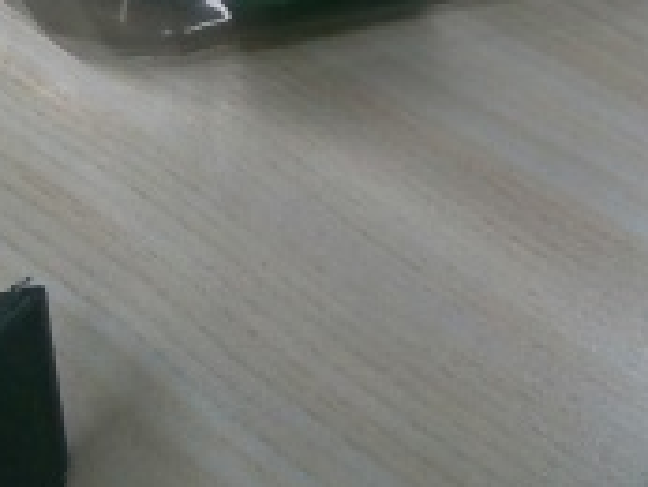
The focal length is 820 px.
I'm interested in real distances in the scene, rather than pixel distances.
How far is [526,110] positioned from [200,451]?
0.066 meters

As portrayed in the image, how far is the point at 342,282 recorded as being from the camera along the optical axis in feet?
0.353

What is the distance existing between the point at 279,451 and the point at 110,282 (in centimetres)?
3.3

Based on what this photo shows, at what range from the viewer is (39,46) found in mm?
131

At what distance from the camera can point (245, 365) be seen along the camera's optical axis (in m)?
0.103

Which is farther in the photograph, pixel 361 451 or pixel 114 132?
pixel 114 132

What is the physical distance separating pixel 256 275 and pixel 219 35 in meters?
0.042

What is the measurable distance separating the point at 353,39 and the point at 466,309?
4.8 centimetres

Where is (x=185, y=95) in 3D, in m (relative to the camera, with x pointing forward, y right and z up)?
(0.124, -0.021, 0.022)

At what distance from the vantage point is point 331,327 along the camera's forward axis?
105mm

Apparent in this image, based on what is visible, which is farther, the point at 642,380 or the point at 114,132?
the point at 114,132

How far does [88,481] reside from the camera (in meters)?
0.098

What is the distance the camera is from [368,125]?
11.9 centimetres

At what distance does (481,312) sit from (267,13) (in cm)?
6.0

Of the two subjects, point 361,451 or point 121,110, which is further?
point 121,110

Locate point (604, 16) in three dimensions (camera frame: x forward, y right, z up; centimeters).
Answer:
(12.6, 4.4, 3.6)

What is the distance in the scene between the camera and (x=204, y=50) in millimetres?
128

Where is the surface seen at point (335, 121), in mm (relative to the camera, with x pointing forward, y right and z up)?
(120, 2, 18)

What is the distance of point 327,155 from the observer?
118mm

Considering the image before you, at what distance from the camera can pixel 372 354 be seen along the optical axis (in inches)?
4.04
